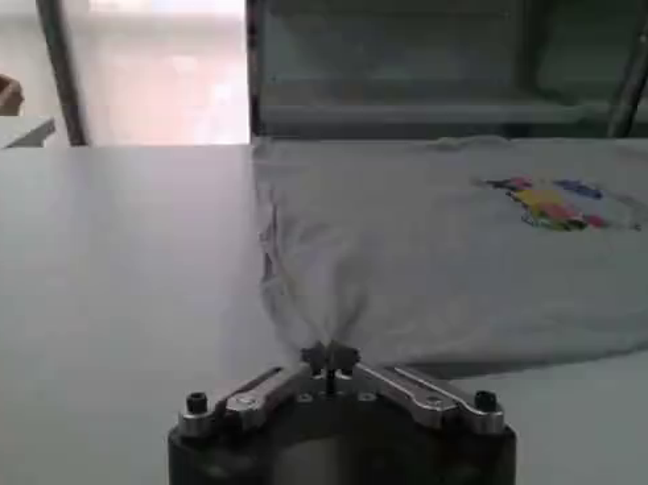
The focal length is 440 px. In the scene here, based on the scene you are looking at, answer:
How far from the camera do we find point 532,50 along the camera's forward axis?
1.483m

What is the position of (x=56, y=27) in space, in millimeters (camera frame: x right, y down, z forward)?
(-935, -753, 1468)

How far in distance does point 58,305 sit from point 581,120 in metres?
1.400

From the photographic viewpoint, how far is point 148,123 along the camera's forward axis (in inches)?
65.42

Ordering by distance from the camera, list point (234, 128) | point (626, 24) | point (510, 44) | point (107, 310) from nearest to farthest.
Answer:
point (107, 310) → point (626, 24) → point (510, 44) → point (234, 128)

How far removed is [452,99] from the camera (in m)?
1.284

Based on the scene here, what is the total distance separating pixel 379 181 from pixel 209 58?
1.309 meters

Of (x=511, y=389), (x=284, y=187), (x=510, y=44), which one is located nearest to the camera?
(x=511, y=389)

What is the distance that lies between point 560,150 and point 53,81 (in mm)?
1689

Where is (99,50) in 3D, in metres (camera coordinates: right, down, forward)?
(-0.811, -0.693, 1.529)

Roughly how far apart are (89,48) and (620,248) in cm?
173.4

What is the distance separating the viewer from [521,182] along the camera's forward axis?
1.723 feet

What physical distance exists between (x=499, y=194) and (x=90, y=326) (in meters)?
0.419

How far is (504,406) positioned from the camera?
0.227 metres

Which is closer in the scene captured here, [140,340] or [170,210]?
[140,340]

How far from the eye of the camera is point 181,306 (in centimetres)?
29.0

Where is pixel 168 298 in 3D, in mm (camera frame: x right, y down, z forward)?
(-108, 39, 296)

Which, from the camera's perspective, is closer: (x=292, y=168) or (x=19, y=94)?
(x=292, y=168)

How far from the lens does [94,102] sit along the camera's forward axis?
5.277ft

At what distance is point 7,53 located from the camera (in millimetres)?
1502

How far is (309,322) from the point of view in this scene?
0.278m

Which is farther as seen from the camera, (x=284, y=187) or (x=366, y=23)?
(x=366, y=23)

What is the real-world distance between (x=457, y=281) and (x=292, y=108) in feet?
2.951
